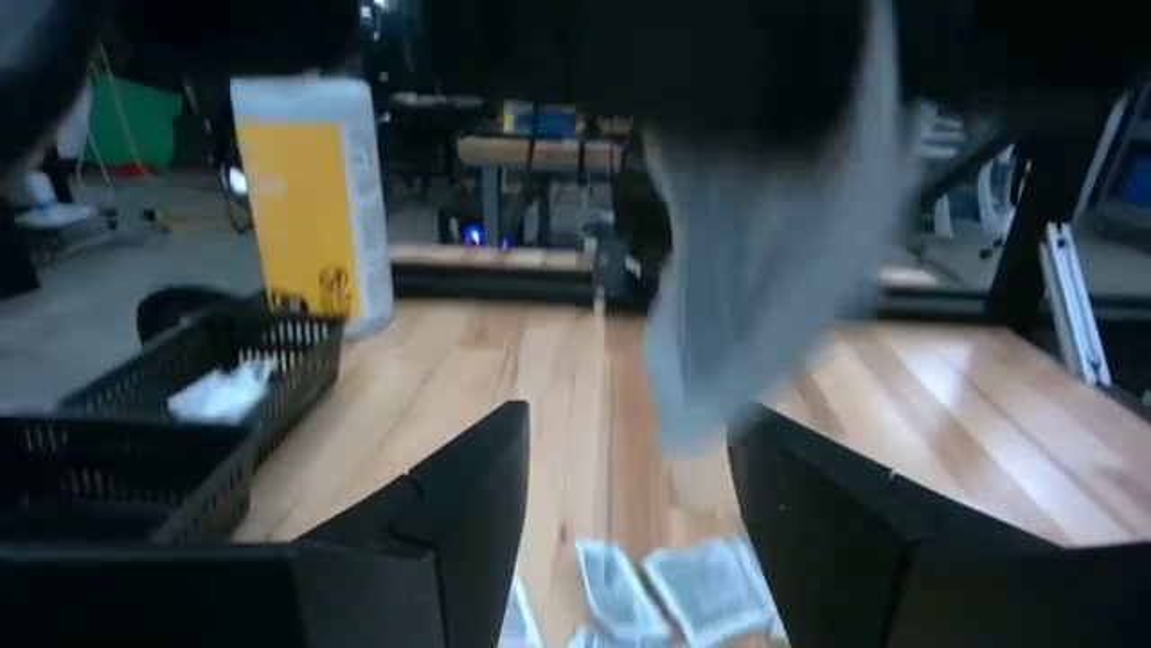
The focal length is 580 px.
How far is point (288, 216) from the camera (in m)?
0.476
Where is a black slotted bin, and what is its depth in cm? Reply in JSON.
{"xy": [105, 483], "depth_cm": 31.7}
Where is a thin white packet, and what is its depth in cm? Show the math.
Location: (621, 603)
Edge pixels: (591, 608), (638, 579)
Span in pixels = √((638 - 591)² + (608 - 579)²) = 55 px
True span ≈ 2.7 cm
Distance from the camera = focal length · true span / span in pixels = 580 · 2.7 / 55 = 28.5 cm
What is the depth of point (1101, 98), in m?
0.108
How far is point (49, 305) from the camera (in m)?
2.632
